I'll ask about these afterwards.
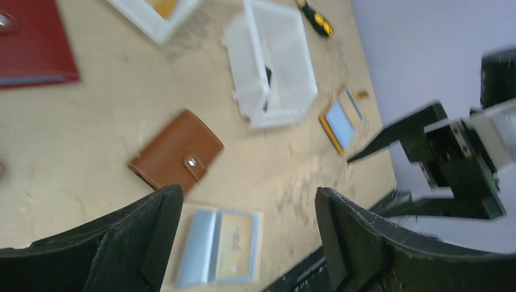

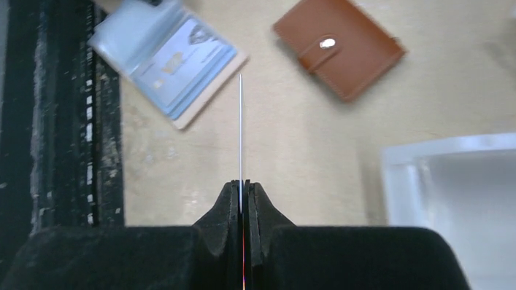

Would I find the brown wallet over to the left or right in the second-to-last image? Left
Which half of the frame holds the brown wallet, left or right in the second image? Right
